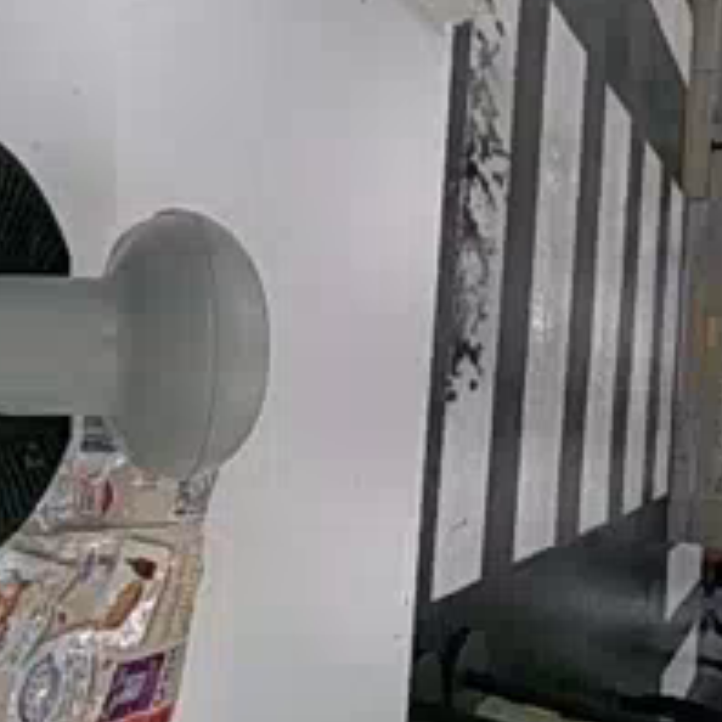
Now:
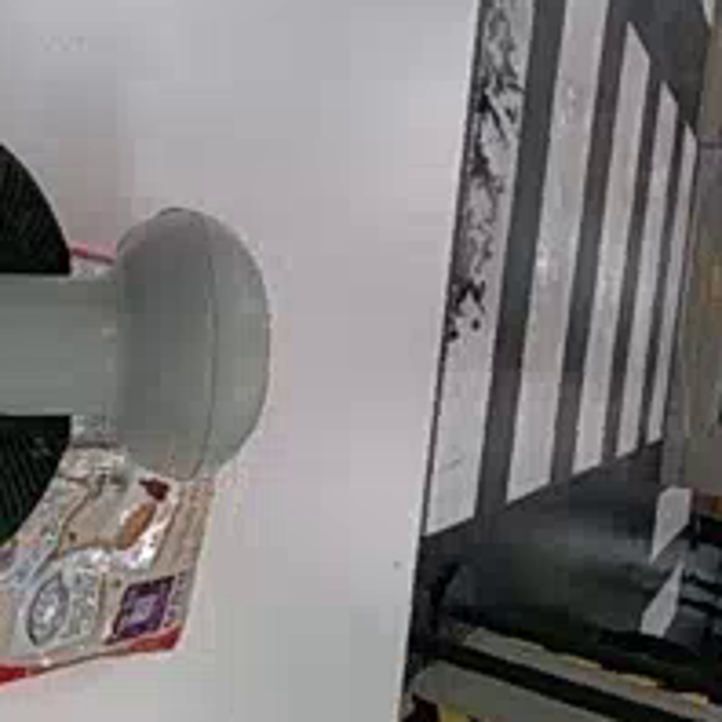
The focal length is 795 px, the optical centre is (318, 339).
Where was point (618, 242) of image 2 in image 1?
[611, 298]
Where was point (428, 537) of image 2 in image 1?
[437, 602]
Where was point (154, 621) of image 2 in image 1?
[145, 699]
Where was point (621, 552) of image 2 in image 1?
[635, 612]
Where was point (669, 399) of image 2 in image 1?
[672, 453]
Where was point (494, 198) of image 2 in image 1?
[485, 260]
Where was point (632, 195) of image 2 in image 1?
[622, 251]
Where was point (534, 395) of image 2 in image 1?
[535, 454]
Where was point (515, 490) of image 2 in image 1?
[521, 551]
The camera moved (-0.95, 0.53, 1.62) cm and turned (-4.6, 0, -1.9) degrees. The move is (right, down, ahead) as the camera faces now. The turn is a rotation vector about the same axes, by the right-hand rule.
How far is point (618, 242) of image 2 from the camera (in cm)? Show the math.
Same point in image 1: (611, 298)
Lens distortion: small
Without the rotation = (611, 298) rotated by (4.6, 0, 1.9) degrees = (615, 243)
Shift in x = 615 − 618 = -3 px, too small to triangulate
Depth ≈ 413.7 cm
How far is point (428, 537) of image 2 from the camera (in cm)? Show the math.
Same point in image 1: (437, 602)
Lens distortion: small
Without the rotation = (437, 602) rotated by (4.6, 0, 1.9) degrees = (427, 537)
Shift in x = 427 − 428 = -1 px, too small to triangulate
Depth ≈ 252.0 cm
